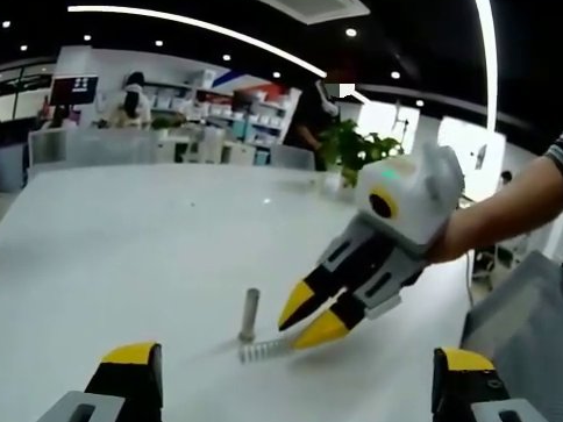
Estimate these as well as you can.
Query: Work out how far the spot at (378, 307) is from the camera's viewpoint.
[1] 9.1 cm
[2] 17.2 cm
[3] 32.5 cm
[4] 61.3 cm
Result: [2] 17.2 cm
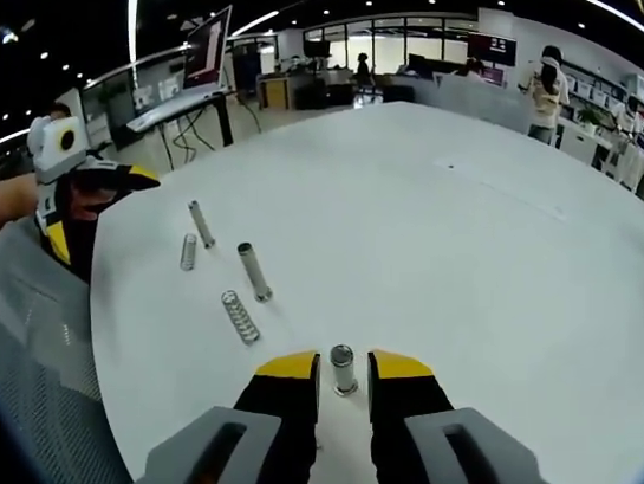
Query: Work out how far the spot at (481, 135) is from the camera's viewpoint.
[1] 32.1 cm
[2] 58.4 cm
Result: [2] 58.4 cm
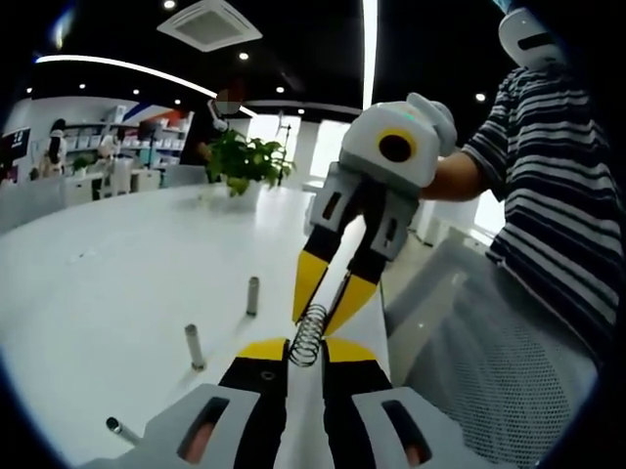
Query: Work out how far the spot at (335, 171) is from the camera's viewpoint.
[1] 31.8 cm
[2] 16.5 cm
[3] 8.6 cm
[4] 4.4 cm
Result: [2] 16.5 cm
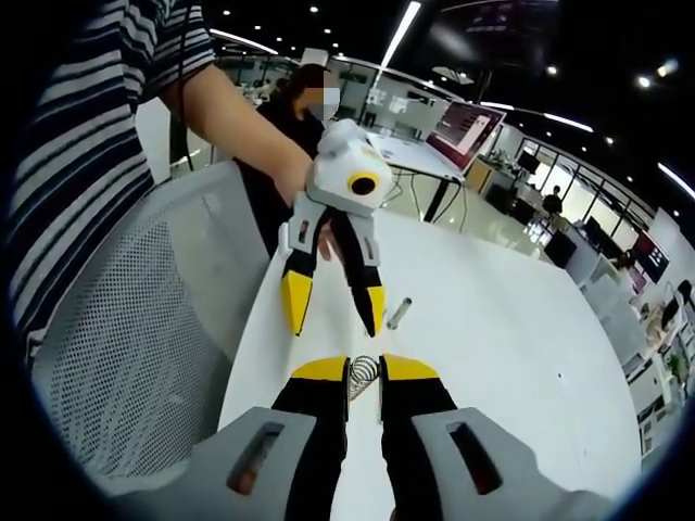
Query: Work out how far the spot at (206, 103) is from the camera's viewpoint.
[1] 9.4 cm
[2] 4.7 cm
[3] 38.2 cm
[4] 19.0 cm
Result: [4] 19.0 cm
